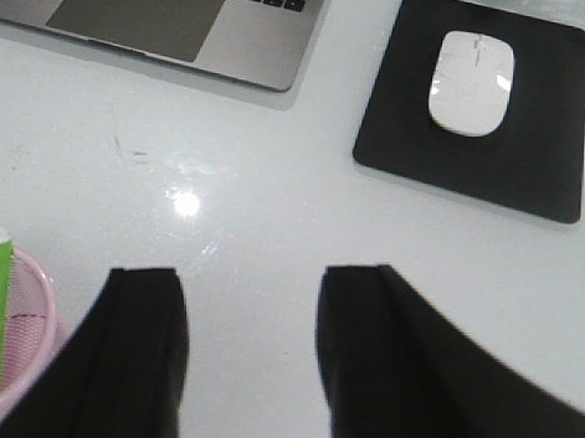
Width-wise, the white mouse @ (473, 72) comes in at 2.2 inches.
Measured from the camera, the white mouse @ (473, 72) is 18.9 inches away.
